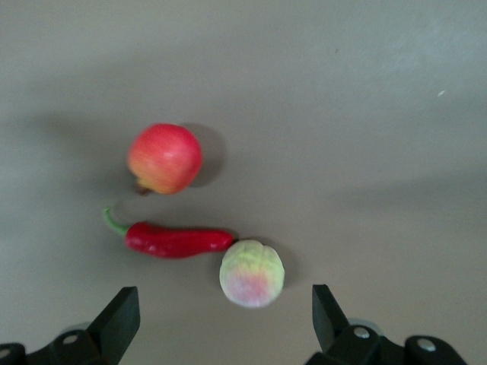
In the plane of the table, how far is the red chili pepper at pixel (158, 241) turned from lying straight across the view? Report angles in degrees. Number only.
7
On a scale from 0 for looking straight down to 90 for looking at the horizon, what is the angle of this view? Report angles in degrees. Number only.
15
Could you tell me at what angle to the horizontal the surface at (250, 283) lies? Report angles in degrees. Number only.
9
